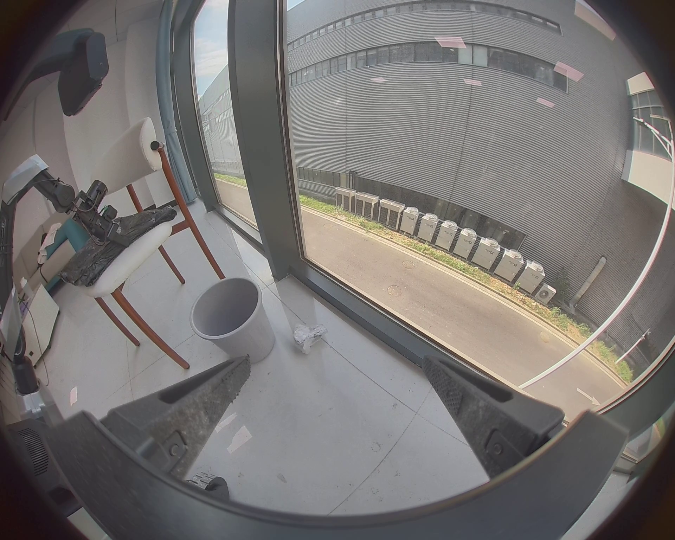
As far as I can tell, point (x=242, y=289) is 573 millimeters from the camera.
Comparing point (x=360, y=301) with point (x=360, y=362), the nearer to the camera is point (x=360, y=362).
The vector from point (x=360, y=301) to point (x=360, y=362) has a length of 228 millimeters.
The distance between the lens and point (x=394, y=414) is 437 millimeters.
Point (x=221, y=284) sits 541 millimeters from the camera.
